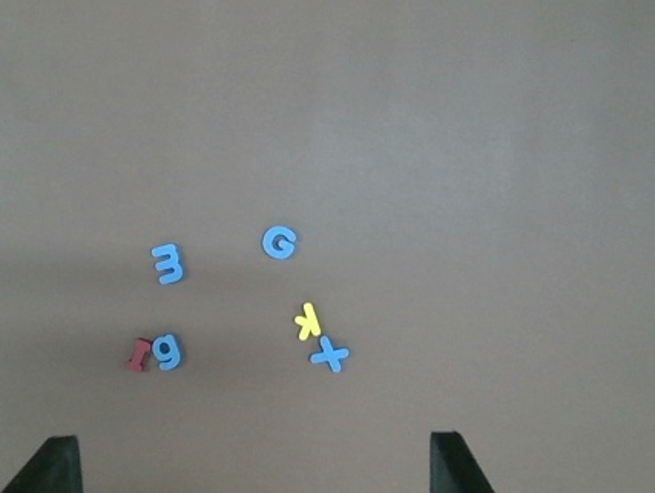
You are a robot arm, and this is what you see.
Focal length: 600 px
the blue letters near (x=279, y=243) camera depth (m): 0.577
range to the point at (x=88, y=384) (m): 0.581
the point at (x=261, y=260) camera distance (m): 0.581
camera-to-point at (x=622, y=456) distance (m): 0.612
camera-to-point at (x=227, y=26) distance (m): 0.567
